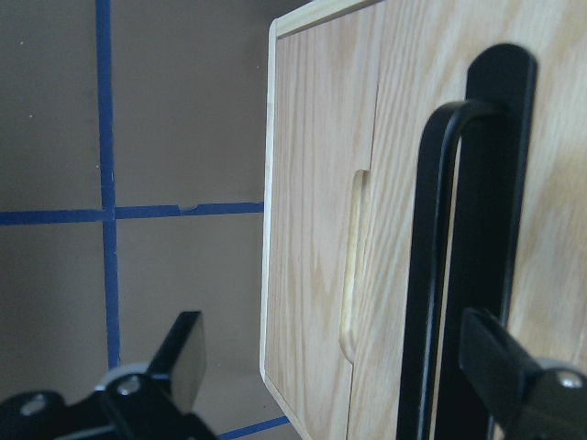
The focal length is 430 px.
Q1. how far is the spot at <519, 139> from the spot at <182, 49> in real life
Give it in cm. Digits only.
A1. 26.7

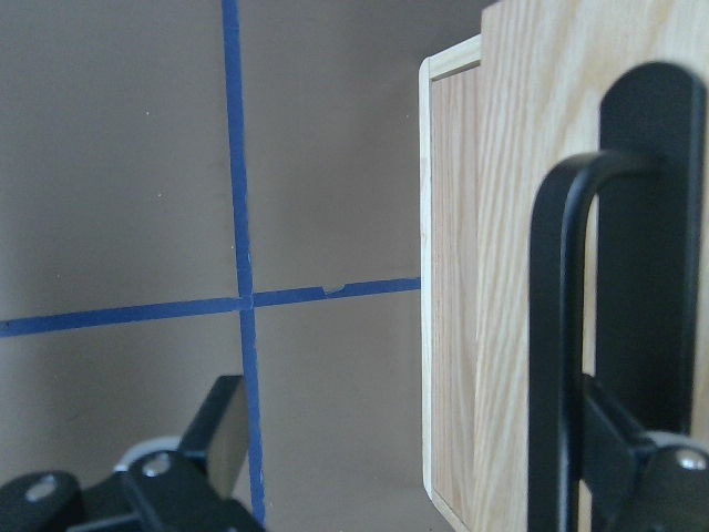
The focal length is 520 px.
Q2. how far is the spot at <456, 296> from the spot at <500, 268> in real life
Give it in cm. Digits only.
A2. 11.7

